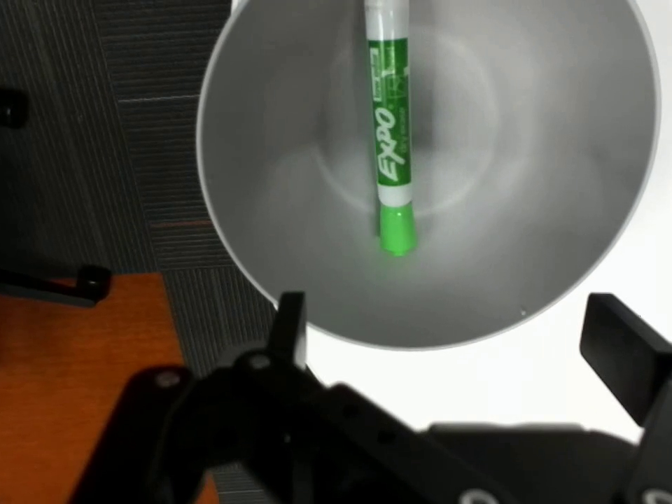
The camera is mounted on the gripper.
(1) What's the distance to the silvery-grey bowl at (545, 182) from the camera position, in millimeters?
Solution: 239 mm
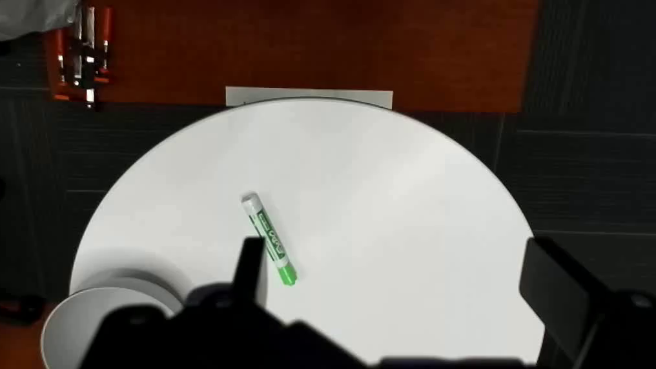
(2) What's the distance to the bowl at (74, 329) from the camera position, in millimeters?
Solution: 558 mm
